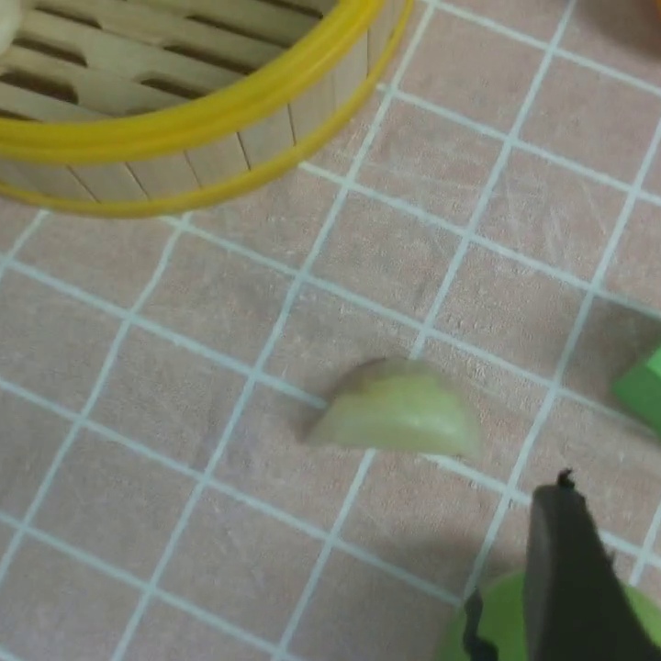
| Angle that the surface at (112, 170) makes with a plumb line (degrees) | 2 |
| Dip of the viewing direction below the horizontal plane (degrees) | 78 |
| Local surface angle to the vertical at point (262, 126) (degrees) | 2 |
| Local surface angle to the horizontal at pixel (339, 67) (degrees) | 88 |
